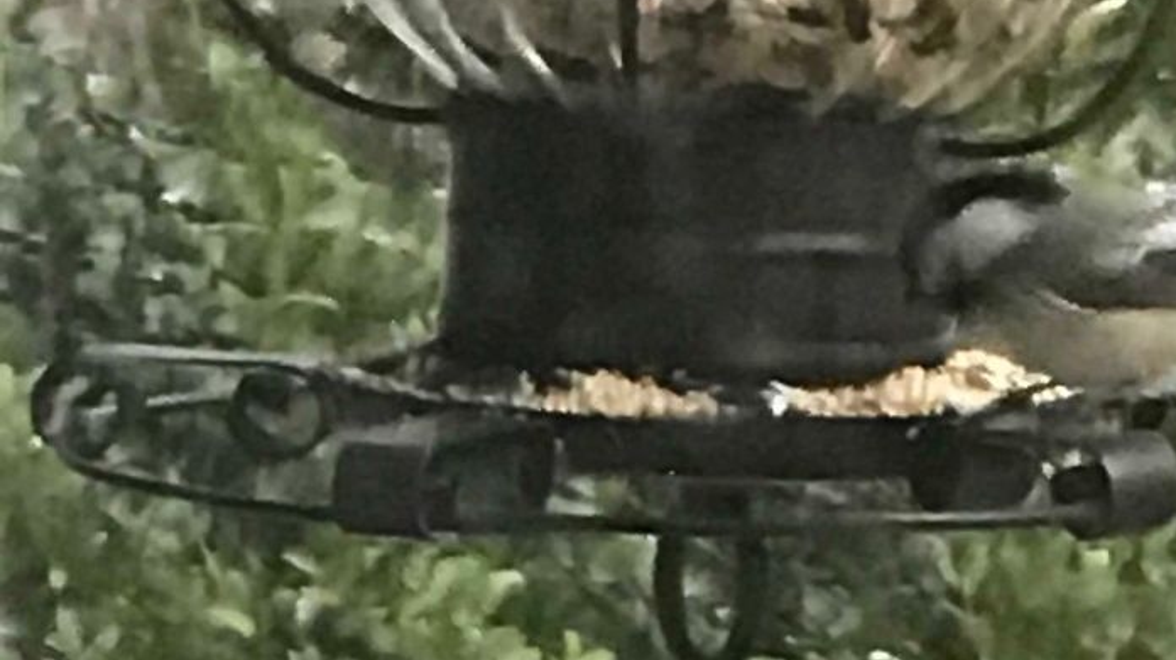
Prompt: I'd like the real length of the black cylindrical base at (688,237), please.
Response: Probably 10.0 cm.

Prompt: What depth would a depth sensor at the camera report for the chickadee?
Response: Roughly 114.1 cm from the viewpoint.

